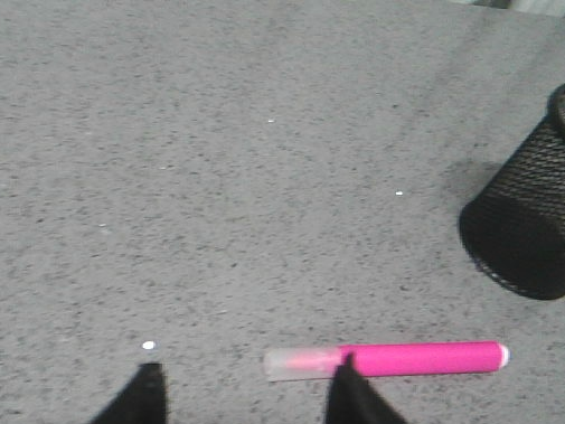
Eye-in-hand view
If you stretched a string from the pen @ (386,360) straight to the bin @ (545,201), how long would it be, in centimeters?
12.4
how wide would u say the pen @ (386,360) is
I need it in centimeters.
1.5
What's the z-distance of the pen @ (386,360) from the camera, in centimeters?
26.9
